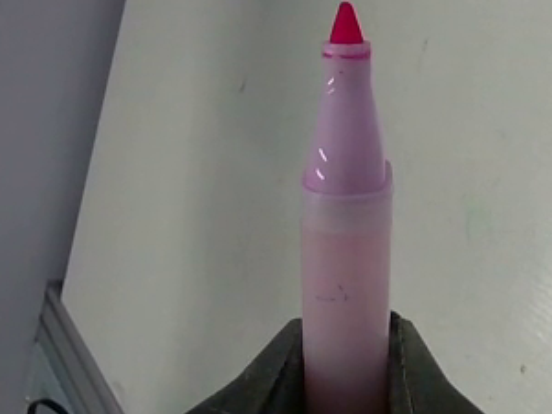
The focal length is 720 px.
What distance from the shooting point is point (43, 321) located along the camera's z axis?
801 millimetres

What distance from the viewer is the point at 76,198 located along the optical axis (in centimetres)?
76.6

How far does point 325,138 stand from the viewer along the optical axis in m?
0.105

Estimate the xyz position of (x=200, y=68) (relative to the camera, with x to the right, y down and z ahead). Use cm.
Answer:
(-5.3, -10.0, 54.3)

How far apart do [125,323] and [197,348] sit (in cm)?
12.6

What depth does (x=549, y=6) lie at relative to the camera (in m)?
0.295

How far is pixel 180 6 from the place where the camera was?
57.4 centimetres

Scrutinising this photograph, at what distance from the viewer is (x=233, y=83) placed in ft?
1.655

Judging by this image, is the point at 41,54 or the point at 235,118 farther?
the point at 41,54

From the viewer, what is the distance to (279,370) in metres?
0.110

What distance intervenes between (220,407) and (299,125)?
352mm

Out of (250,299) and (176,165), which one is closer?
(250,299)

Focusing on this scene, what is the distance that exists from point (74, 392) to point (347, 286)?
664 millimetres

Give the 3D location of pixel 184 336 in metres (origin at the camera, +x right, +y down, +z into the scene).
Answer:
(-0.067, 0.097, 0.549)

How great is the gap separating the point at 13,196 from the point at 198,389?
0.316 m

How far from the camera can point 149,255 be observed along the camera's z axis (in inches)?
23.72

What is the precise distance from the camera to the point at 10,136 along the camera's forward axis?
2.311ft

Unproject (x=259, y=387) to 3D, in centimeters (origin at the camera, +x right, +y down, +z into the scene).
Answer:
(-0.2, 2.6, 10.3)

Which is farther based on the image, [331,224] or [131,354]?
[131,354]

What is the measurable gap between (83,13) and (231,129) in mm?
260

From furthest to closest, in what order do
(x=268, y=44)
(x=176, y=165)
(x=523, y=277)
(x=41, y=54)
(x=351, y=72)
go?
(x=41, y=54) > (x=176, y=165) > (x=268, y=44) > (x=523, y=277) > (x=351, y=72)

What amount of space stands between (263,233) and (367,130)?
14.32 inches

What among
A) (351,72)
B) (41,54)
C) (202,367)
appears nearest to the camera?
(351,72)
